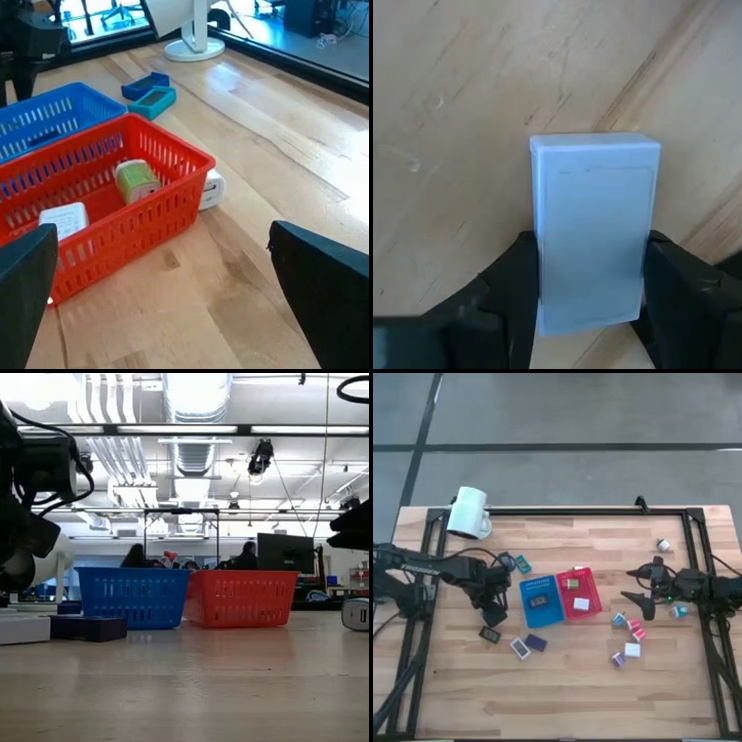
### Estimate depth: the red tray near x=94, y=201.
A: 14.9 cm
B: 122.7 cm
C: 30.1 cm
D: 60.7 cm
C

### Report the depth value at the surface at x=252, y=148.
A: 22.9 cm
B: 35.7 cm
B

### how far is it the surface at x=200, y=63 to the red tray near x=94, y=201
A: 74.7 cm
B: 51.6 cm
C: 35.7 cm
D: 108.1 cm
C

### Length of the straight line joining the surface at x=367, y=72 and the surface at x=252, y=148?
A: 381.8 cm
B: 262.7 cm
B

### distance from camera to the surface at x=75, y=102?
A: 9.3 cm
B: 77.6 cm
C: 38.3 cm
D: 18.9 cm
C

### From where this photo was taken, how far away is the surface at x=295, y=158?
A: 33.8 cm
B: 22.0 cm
A

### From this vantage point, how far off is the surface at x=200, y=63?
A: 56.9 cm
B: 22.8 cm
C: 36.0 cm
A

